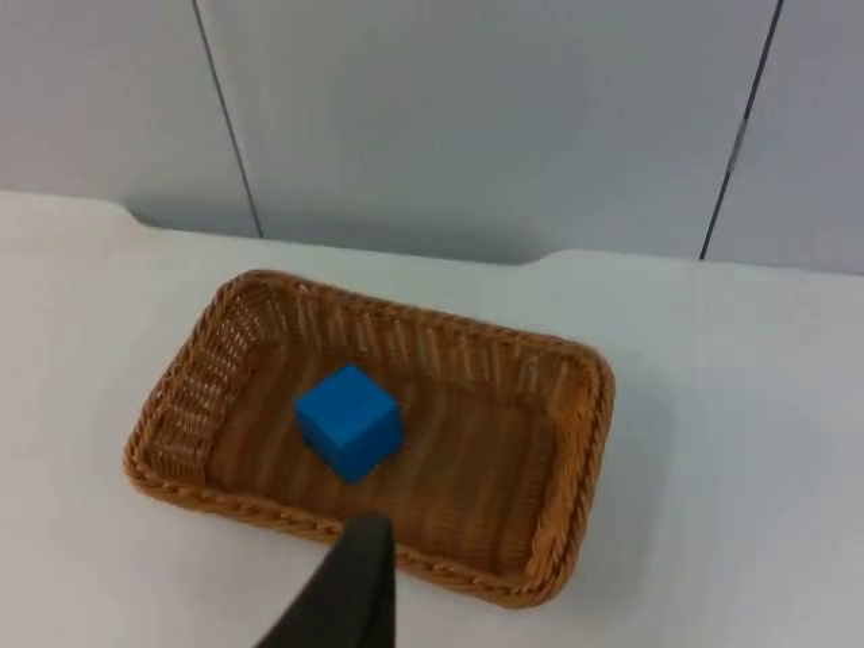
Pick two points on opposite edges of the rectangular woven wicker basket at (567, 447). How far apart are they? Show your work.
True size ~ 30.3 cm
Edge pixels: (172, 361), (594, 491)
Size in pixels = sqrt((594 - 172)**2 + (491 - 361)**2) = 442 px
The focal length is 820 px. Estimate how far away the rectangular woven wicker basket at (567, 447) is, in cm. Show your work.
Depth = focal length * true size / size in pixels = 820 * 30.3 / 442 = 56.2 cm
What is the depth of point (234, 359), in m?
0.623
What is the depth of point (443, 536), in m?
0.541
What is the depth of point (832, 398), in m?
0.613
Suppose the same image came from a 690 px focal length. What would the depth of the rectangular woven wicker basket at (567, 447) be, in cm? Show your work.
Depth = focal length * true size / size in pixels = 690 * 30.3 / 442 = 47.3 cm
